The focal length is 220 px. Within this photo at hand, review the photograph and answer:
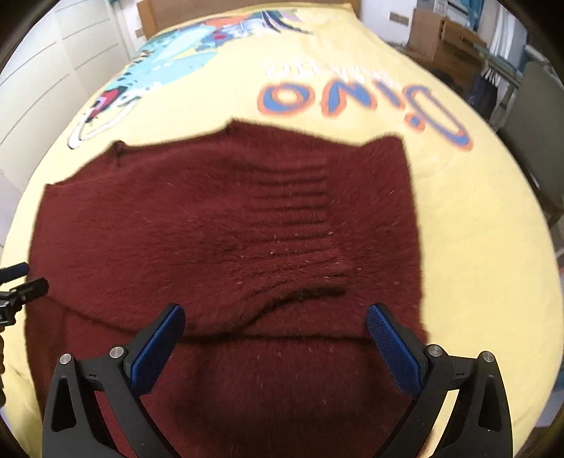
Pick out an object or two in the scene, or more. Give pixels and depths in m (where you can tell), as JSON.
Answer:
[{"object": "ribbed band", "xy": [296, 226]}, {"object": "sweater", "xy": [229, 218], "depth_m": 0.164}, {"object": "blanket", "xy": [476, 229]}]

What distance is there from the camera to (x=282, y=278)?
0.459 ft

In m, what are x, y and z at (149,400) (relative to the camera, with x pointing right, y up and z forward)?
(-0.099, -0.124, 0.111)

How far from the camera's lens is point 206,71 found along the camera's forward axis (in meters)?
0.35

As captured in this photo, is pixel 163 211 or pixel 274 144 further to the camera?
pixel 274 144

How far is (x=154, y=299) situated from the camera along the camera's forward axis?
13.9 centimetres

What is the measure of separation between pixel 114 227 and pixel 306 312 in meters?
0.19

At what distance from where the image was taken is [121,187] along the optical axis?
184 millimetres

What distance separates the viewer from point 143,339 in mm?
72

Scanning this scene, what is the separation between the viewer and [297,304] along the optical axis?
135 mm

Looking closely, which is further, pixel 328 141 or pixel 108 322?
pixel 328 141

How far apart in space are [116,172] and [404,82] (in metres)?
0.55

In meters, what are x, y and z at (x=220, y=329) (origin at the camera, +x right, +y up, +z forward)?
(-0.038, -0.059, 0.131)

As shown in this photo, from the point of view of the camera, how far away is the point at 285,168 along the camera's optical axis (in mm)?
180

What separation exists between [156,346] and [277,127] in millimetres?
210

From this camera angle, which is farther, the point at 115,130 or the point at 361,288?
the point at 115,130

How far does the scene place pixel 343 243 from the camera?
14.7 centimetres

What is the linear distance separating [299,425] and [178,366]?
9.3 cm
